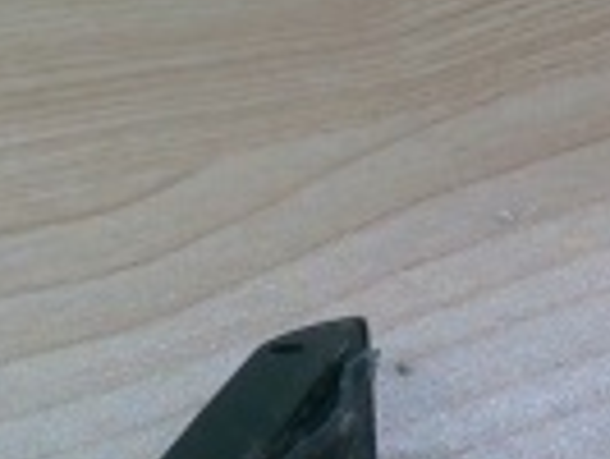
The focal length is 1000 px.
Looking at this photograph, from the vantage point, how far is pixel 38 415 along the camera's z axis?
124 mm

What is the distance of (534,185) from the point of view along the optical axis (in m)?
0.130

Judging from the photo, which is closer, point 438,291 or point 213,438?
point 213,438

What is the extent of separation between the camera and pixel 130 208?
14.0 centimetres

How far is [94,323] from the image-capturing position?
0.428 ft

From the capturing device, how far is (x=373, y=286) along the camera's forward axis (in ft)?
0.412

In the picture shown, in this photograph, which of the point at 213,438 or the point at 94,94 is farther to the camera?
the point at 94,94

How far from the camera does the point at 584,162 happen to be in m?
0.131

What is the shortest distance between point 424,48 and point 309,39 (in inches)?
0.67

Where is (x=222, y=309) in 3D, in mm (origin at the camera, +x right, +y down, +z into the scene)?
(-9, 10, 128)

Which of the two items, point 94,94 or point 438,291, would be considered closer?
point 438,291

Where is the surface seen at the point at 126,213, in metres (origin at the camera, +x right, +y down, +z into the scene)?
(-0.022, -0.002, 0.140)

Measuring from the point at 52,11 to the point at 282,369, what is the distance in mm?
97

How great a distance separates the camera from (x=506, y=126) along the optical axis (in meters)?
0.137

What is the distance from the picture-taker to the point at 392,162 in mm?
137

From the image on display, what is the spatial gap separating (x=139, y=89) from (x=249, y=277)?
0.123ft

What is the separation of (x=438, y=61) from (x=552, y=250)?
0.120 feet

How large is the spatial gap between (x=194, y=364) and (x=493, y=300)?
3.6 cm

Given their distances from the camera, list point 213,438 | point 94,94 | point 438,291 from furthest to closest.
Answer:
point 94,94 → point 438,291 → point 213,438

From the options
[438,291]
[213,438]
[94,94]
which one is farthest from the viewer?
[94,94]

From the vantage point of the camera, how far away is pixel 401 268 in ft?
0.415

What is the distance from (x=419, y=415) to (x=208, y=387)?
0.025 metres

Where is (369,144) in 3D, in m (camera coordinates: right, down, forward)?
(0.009, -0.011, 0.140)
